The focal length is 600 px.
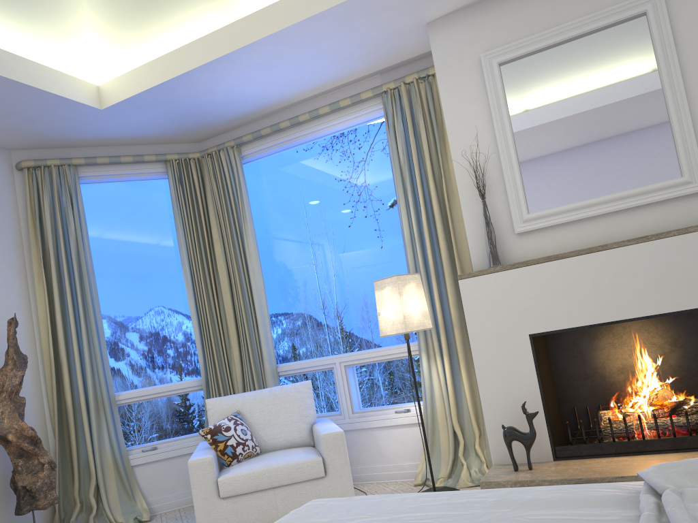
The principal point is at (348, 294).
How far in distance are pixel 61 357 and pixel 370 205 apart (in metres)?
2.18

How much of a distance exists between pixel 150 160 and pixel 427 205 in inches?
77.6

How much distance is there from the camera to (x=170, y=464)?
402 centimetres

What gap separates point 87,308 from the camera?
3910 millimetres

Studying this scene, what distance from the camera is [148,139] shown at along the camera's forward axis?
4168 mm

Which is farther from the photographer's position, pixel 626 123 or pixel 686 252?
pixel 626 123

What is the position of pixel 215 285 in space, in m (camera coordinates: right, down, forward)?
(-0.95, -0.06, 4.28)

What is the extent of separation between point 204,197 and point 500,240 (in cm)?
221

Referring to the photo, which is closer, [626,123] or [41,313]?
[626,123]

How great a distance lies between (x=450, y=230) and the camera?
11.4ft

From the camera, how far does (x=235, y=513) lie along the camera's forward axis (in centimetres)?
299

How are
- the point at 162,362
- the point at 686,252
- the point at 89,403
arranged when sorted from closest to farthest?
the point at 686,252 → the point at 89,403 → the point at 162,362

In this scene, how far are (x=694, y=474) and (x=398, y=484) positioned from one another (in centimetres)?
272

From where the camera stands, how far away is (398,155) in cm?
364

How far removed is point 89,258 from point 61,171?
0.60 metres

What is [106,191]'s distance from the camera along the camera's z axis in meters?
4.19

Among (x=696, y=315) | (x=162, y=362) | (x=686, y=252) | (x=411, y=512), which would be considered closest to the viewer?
(x=411, y=512)

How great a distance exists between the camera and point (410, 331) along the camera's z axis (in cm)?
322

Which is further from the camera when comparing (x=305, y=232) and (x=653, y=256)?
(x=305, y=232)

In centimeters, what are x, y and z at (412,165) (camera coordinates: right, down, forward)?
(38, -78, 363)

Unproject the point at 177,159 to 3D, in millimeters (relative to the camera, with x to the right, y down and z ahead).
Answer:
(-1204, -948, 4239)

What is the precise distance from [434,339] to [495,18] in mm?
1744

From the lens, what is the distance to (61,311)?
3.86 meters
